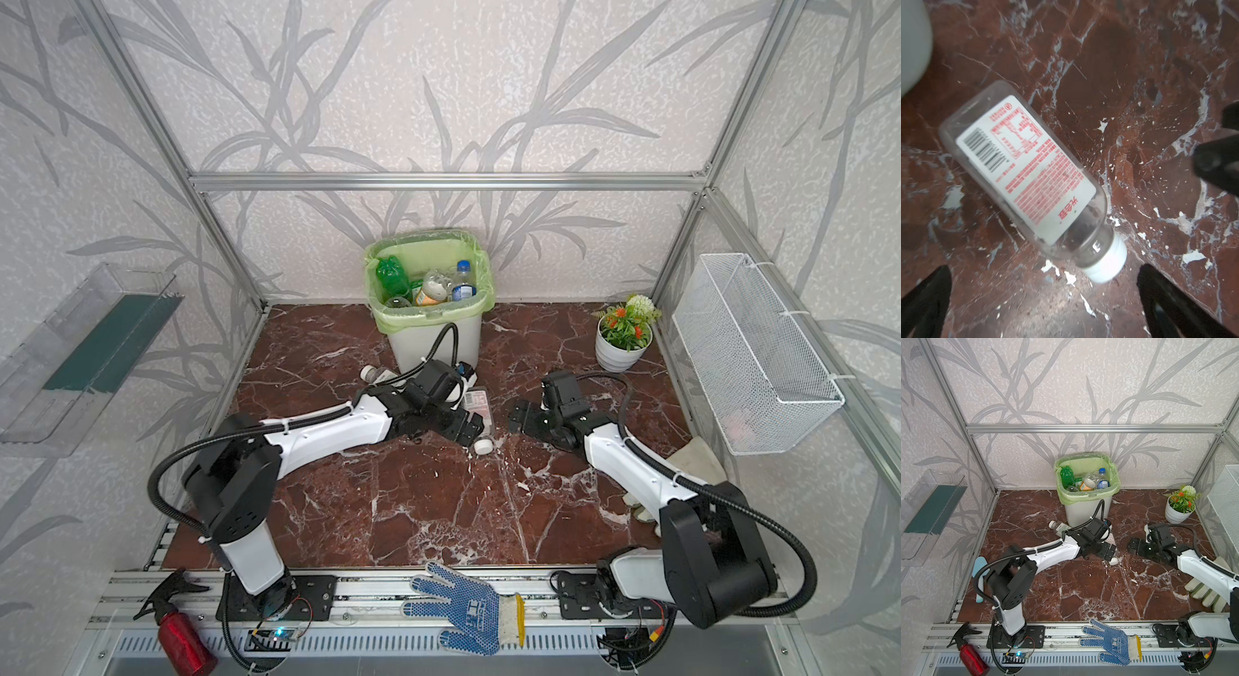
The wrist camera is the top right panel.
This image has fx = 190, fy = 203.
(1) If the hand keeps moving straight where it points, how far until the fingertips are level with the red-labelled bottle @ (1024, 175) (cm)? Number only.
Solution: 5
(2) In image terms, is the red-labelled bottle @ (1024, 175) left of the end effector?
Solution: Yes
